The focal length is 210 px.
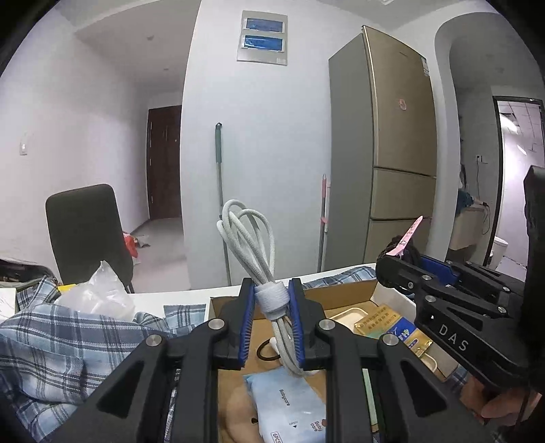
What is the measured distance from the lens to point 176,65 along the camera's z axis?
2014 millimetres

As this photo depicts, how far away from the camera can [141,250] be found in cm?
226.1

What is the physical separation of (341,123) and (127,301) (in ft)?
4.25

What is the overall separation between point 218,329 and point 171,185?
3940 mm

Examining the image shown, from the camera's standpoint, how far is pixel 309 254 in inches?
57.33

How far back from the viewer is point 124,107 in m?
2.10

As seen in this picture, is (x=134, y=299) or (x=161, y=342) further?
(x=134, y=299)

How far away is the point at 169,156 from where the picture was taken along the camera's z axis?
130.11 inches

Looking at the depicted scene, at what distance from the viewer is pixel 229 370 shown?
168 millimetres

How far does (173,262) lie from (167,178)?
2046 millimetres

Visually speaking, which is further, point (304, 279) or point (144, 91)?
point (144, 91)

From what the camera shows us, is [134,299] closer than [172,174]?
Yes

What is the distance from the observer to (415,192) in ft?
3.04

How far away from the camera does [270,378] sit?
4.83 inches

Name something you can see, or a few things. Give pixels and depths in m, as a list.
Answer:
- open cardboard box (343,295): 0.266 m

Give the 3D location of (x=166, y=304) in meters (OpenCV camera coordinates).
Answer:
(-0.156, 0.109, 0.266)

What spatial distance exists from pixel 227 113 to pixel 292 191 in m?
0.63

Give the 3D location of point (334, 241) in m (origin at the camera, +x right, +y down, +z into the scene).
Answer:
(0.410, 0.078, 1.339)
